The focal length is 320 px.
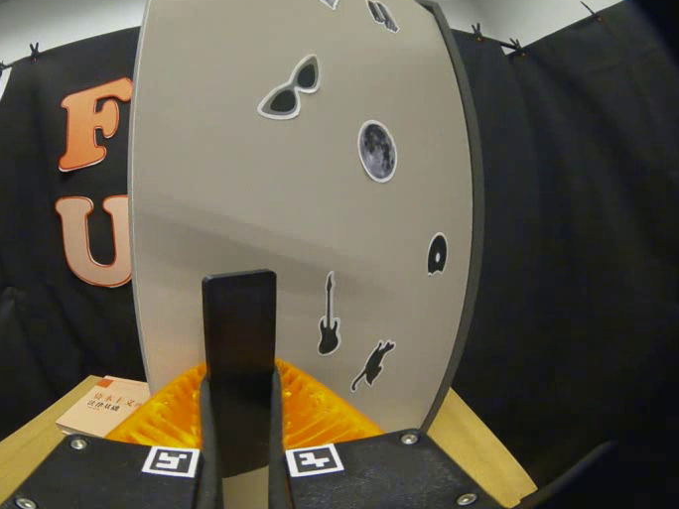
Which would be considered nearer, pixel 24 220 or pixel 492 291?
pixel 24 220

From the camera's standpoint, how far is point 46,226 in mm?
649

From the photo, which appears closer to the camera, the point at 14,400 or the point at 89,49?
the point at 14,400

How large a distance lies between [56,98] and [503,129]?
4.969 ft

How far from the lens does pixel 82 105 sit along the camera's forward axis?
64.0 cm

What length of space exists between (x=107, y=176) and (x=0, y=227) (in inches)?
17.08

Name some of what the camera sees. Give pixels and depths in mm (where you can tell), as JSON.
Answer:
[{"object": "wooden tabletop", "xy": [20, 462]}, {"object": "shoe cabinet door", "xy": [237, 187]}, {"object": "small book", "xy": [102, 408], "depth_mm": 474}]

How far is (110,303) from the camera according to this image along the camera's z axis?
720 mm

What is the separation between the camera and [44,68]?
584 mm

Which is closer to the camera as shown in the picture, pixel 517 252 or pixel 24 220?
pixel 24 220

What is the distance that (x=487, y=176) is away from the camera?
0.97m

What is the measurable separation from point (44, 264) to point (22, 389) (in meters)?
0.49

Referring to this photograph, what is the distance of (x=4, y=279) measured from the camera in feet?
1.89

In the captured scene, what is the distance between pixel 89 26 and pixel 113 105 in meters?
0.55

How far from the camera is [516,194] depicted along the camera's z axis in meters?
0.98

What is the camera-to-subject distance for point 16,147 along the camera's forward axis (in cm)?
57.7

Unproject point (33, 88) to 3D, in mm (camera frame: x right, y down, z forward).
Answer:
(-988, -653, 580)

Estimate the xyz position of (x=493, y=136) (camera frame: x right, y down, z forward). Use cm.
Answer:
(56.2, -42.8, 96.0)
